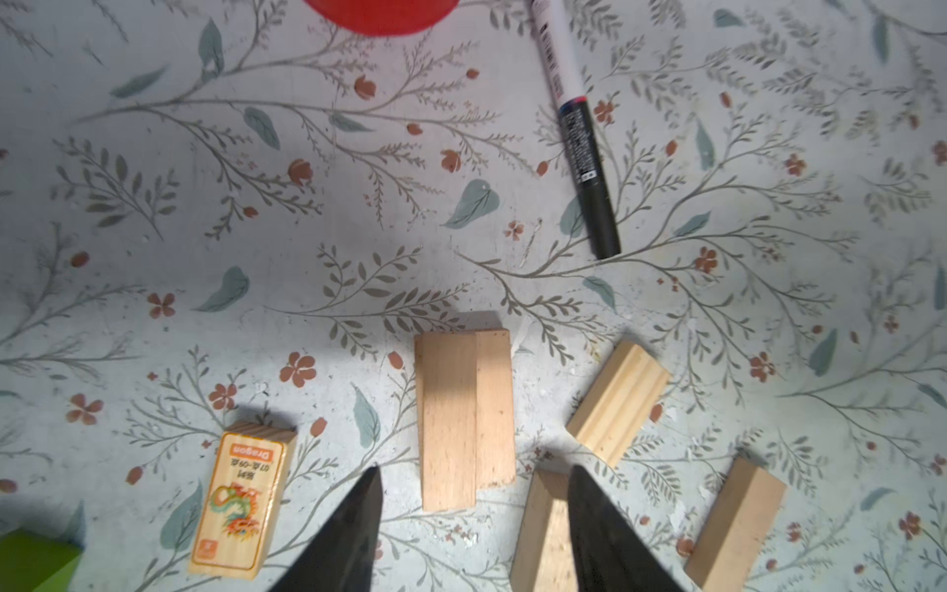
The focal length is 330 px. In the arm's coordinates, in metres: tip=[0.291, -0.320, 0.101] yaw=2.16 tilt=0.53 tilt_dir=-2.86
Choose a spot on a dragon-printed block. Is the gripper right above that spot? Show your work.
Dragon-printed block: at (240, 502)
Where the gripper would land: (448, 420)
Error right in the image ≈ -0.093 m
Error up in the image ≈ -0.034 m
Image right, in the arm's axes = (cos(yaw), sin(yaw)) = (cos(2.16), sin(2.16)) = (-0.556, 0.831)
Image up, in the arm's axes = (-sin(yaw), cos(yaw)) = (-0.831, -0.556)
Move = error right × image right + error up × image up = -0.093 × (-0.556, 0.831) + (-0.034) × (-0.831, -0.556) = (0.080, -0.058) m
Goal = tip + move = (0.291, -0.320) + (0.080, -0.058) = (0.371, -0.378) m
Length of the move = √(0.080² + (-0.058)²) = 0.099 m
Lined up (within 0.02 m)? 0.099 ≥ 0.02, so no
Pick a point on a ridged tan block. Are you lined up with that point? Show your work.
Ridged tan block: at (617, 402)
Where the gripper would land: (448, 420)
Error right in the image ≈ 0.095 m
Error up in the image ≈ -0.001 m
Image right, in the arm's axes = (cos(yaw), sin(yaw)) = (cos(2.16), sin(2.16)) = (-0.556, 0.831)
Image up, in the arm's axes = (-sin(yaw), cos(yaw)) = (-0.831, -0.556)
Move = error right × image right + error up × image up = 0.095 × (-0.556, 0.831) + (-0.001) × (-0.831, -0.556) = (-0.052, 0.080) m
Goal = tip + move = (0.291, -0.320) + (-0.052, 0.080) = (0.239, -0.240) m
Length of the move = √((-0.052)² + 0.080²) = 0.095 m
Lined up (within 0.02 m)? 0.095 ≥ 0.02, so no
